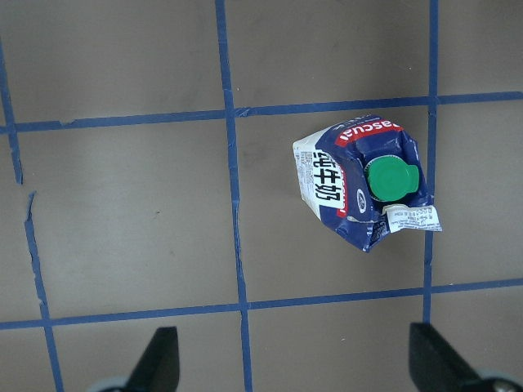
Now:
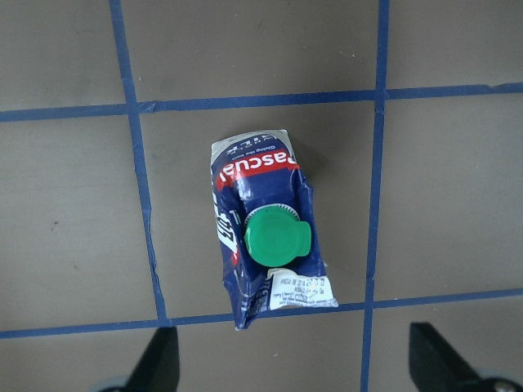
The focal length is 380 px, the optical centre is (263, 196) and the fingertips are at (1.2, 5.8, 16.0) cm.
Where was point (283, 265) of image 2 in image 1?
[398, 200]
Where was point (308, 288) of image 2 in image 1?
[418, 216]
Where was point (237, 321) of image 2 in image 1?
[362, 244]
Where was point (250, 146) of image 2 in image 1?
[357, 120]
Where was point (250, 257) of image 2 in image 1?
[372, 194]
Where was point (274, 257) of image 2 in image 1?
[392, 193]
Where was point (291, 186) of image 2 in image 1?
[398, 143]
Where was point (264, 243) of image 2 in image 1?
[383, 183]
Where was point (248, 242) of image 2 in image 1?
[371, 182]
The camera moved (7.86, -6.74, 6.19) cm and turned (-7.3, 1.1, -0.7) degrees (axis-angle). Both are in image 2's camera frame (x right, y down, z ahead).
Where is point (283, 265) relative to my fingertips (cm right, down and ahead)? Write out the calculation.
Match in image 1: (398, 200)
Lens distortion: small
With the camera's turn undone = (398, 200) rotated by (7.3, -1.1, 0.7) degrees = (391, 153)
Parallax in y = 153 - 265 = -112 px
Pixels from centre = 153 - 196 = -43 px
Depth = (focal length * move down - pixels from centre * move ahead) / parallax = (380 * (-6.74) - (-43) * 6.19) / (-112) = (-2561.2 - (-266.17)) / (-112) = -2295.03 / (-112) = 20.5 cm
Right of the camera = (x - centre x) * depth / focal length = (283 - 263) * 20.5 / 380 = 1.1 cm
Down from the camera = (y - centre y) * depth / focal length = (265 - 196) * 20.5 / 380 = 3.7 cm
From the fingertips = (right, down, depth) - fingertips = (1.1, 3.7, 20.5) - (1.2, 5.8, 16.0) = (-0.1, -2.1, 4.5) cm
Between the fingers? no
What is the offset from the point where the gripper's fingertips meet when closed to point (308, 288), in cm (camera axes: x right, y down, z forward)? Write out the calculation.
Match in image 1: (418, 216)
Lens distortion: small
With the camera's turn undone = (418, 216) rotated by (7.3, -1.1, 0.7) degrees = (410, 169)
Parallax in y = 169 - 288 = -119 px
Pixels from centre = 169 - 196 = -27 px
Depth = (focal length * move down - pixels from centre * move ahead) / parallax = (380 * (-6.74) - (-27) * 6.19) / (-119) = (-2561.2 - (-167.13)) / (-119) = -2394.07 / (-119) = 20.1 cm
Right of the camera = (x - centre x) * depth / focal length = (308 - 263) * 20.1 / 380 = 2.4 cm
Down from the camera = (y - centre y) * depth / focal length = (288 - 196) * 20.1 / 380 = 4.9 cm
From the fingertips = (right, down, depth) - fingertips = (2.4, 4.9, 20.1) - (1.2, 5.8, 16.0) = (1.2, -0.9, 4.1) cm
Between the fingers? no
